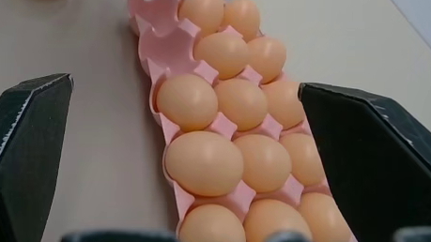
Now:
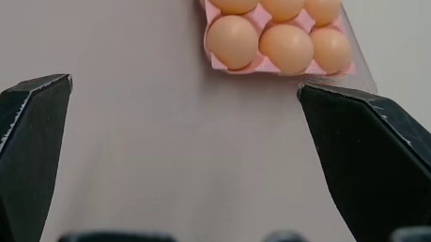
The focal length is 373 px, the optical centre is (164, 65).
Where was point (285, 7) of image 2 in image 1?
[272, 179]
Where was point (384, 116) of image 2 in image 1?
on the gripper
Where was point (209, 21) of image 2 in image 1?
[184, 214]
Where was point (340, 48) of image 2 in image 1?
[339, 222]
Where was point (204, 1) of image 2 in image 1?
[174, 183]
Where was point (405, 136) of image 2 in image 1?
on the gripper
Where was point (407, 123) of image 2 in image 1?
on the gripper
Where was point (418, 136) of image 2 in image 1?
on the gripper
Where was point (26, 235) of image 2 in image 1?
on the gripper
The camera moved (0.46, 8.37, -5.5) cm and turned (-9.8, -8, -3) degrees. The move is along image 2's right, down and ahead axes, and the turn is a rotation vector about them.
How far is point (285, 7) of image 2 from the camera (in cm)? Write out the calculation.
In image 1: (272, 179)
Lens distortion: small
With the camera's turn undone = (272, 179) rotated by (9.8, 8, 3) degrees = (321, 123)
Disparity in y = 123 − 7 = 116 px
Pixels from centre = 123 − 65 = 58 px
Depth = (focal length × move down − pixels from centre × move ahead) ÷ disparity = (373 × 8.37 − 58 × (-5.5)) ÷ 116 = (3122.01 − (-319)) ÷ 116 = 3441.01 ÷ 116 = 29.7 cm
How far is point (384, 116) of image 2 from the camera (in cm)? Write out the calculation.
In image 1: it moves with the camera, so can't triangulate
Estimated depth ≈ 7.0 cm
